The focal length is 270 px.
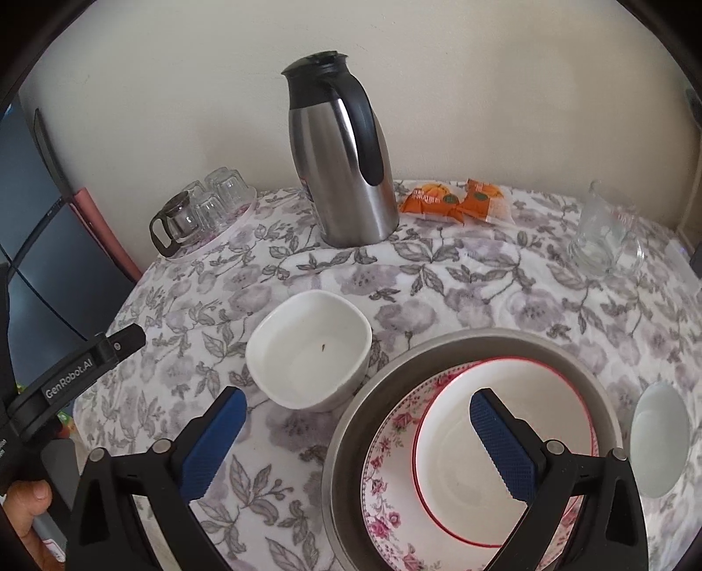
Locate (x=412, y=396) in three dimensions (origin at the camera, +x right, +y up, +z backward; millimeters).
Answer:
(42, -64, -189)

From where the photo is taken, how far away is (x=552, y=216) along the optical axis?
34.4cm

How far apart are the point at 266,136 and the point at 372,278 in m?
0.44

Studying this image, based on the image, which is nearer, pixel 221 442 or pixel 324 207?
pixel 221 442

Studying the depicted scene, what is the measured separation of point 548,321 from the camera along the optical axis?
24.9 cm

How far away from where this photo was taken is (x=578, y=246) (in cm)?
27.4

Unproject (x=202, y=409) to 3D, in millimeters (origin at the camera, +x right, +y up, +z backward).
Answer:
(-189, -122, -278)

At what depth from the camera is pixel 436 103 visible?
1.188 feet

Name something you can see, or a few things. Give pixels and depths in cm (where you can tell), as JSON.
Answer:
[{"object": "metal basin", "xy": [438, 355], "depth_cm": 20.4}, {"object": "small white bowl", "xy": [660, 439]}, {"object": "pink floral plate", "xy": [390, 443], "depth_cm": 18.1}, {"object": "steel thermos jug", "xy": [340, 158], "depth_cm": 28.5}, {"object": "white square bowl", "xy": [309, 348], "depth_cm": 29.8}, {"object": "glass pitcher", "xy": [607, 239]}]

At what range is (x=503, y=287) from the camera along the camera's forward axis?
0.952 ft

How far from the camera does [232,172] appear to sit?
0.50m

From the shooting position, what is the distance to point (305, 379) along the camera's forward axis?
0.28 m

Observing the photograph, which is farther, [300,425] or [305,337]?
[305,337]

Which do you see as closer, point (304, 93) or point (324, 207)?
point (304, 93)

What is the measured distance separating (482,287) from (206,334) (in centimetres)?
37.5

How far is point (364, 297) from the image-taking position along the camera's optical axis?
0.33 m

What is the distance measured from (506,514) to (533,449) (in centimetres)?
14.6

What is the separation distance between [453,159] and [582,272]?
12.70 inches
